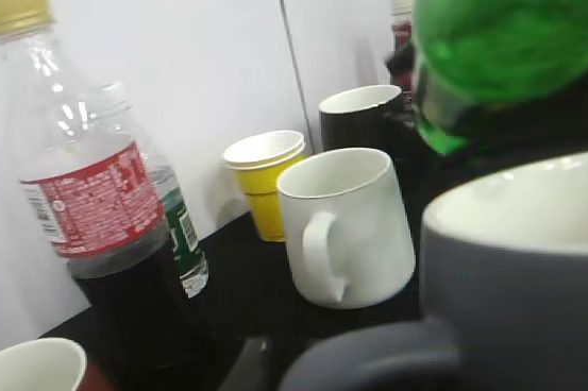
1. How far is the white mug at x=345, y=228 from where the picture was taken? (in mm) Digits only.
335
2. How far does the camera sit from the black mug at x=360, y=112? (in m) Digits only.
0.502
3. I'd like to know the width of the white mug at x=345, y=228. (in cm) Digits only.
8.6
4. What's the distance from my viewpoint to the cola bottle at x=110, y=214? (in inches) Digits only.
10.3
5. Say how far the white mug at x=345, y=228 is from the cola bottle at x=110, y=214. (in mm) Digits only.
147
